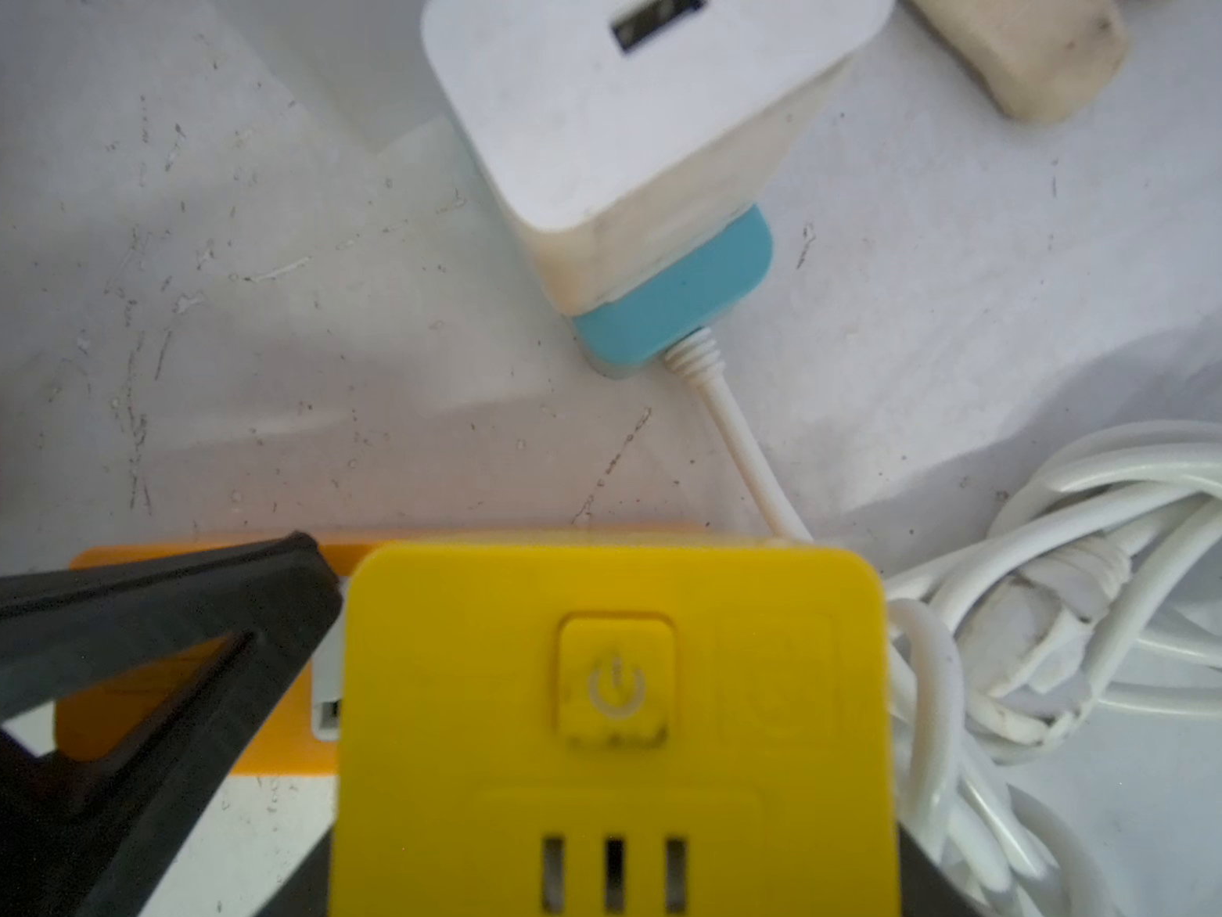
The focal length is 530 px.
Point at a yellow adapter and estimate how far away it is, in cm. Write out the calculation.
Location: (617, 735)
Edge pixels: (340, 738), (889, 738)
Size in pixels = 889 - 340 = 549 px
True size ≈ 5.8 cm
Depth = focal length * true size / size in pixels = 530 * 5.8 / 549 = 5.6 cm
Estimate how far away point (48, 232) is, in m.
0.15
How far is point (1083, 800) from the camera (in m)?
0.16
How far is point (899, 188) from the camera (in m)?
0.15
